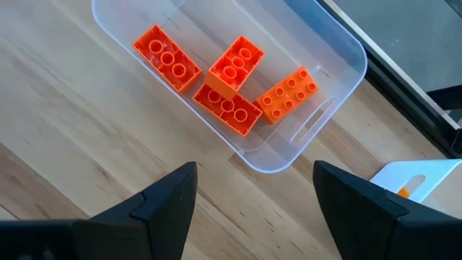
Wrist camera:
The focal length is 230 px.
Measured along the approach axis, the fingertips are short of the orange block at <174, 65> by 0.144 metres.
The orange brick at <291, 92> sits 0.161 metres from the gripper's fingertips.
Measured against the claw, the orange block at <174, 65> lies left.
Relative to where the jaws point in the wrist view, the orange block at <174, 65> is 0.035 metres up.
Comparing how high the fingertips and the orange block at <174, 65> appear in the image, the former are lower.
